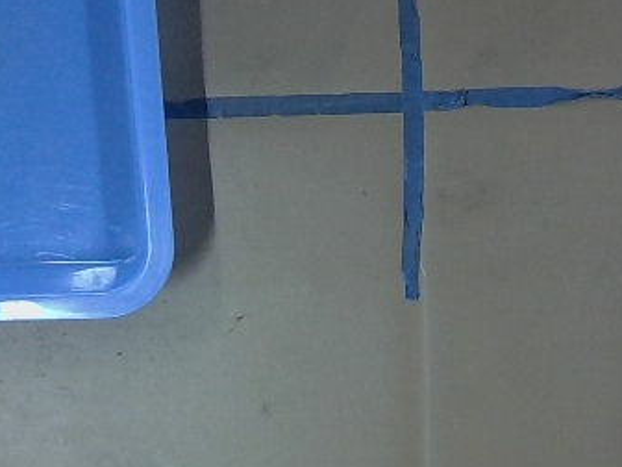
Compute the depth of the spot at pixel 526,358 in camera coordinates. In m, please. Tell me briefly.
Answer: About 0.453 meters from the camera.
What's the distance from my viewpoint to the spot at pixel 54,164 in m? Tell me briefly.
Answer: 0.458 meters.
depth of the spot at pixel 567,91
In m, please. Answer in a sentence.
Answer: The camera is 0.430 meters from the spot at pixel 567,91.
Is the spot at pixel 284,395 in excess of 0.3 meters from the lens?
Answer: Yep
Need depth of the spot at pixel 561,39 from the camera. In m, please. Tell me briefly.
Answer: Maybe 0.427 meters.
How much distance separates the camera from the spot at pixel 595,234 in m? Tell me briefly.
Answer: 0.440 meters or so.
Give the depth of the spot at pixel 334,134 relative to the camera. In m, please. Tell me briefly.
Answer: About 0.443 meters.
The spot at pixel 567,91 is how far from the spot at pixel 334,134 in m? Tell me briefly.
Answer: roughly 0.120 meters
